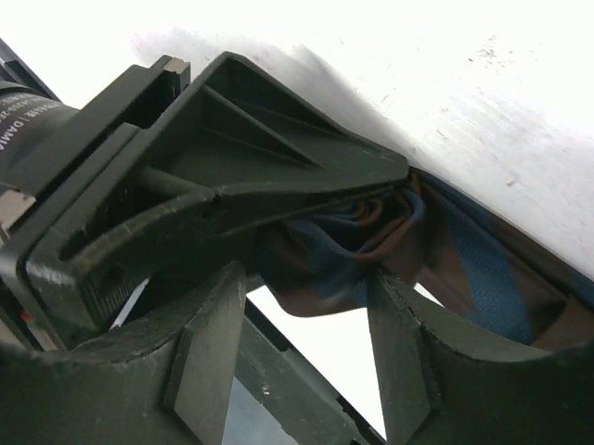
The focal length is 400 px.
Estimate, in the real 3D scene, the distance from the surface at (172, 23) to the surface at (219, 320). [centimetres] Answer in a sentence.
Taking depth into account, the surface at (172, 23) and the surface at (219, 320) are 18.3cm apart.

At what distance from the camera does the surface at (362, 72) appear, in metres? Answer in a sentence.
From the lens, the surface at (362, 72) is about 0.155m away.

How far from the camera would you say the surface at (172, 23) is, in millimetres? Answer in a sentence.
From the lens, the surface at (172, 23) is about 221mm away.

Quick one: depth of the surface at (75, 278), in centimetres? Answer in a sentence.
In camera coordinates, the surface at (75, 278) has a depth of 8.3cm.

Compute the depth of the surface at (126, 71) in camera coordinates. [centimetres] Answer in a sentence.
From the lens, the surface at (126, 71) is about 13.7cm away.

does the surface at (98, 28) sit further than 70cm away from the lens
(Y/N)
N.

